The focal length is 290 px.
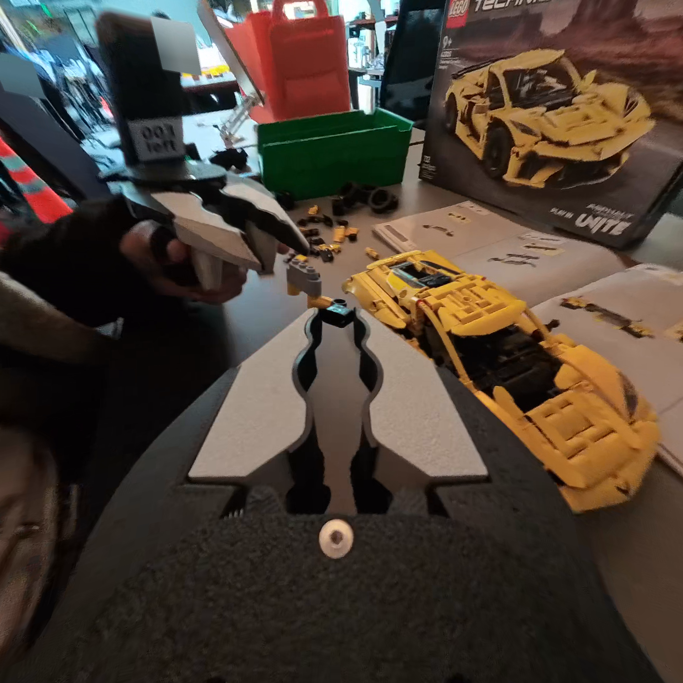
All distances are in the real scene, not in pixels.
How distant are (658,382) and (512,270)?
0.535 feet

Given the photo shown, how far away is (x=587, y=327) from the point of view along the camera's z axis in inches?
10.63

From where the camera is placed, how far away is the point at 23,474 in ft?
0.72

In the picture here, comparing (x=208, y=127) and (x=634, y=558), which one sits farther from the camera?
(x=208, y=127)

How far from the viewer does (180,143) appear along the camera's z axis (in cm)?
23.9

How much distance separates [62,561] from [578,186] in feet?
2.14

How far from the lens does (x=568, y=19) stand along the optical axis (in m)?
0.33

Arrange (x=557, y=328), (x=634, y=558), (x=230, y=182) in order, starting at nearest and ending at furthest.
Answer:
(x=634, y=558)
(x=230, y=182)
(x=557, y=328)

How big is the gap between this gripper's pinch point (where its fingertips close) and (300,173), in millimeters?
492

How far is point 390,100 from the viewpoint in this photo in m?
1.51

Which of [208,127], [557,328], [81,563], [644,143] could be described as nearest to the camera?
[81,563]

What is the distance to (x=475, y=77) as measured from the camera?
0.44 meters

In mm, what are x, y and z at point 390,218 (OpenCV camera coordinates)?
(83, -211, 491)

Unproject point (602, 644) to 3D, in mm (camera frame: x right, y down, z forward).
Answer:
(38, 44, 42)

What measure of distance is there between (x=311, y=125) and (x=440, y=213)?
0.41 metres

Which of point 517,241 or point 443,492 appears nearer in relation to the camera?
point 443,492

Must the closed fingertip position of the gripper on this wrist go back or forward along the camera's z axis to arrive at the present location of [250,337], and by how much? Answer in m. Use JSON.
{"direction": "forward", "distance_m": 0.160}

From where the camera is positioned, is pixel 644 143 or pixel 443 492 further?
pixel 644 143

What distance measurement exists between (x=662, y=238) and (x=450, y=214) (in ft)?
0.91

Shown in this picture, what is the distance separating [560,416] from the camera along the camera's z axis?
0.18m

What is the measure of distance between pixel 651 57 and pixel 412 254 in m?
0.31

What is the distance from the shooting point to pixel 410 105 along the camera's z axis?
1.63 metres

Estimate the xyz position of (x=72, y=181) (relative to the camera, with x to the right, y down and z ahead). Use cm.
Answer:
(-77.9, -46.2, 82.8)

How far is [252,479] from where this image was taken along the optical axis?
63 mm

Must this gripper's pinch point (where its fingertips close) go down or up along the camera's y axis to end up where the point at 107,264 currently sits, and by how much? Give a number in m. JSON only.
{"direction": "up", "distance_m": 0.061}

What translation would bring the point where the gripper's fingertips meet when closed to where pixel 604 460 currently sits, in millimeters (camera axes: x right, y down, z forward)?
(153, 84, 14)

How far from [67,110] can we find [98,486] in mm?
4470
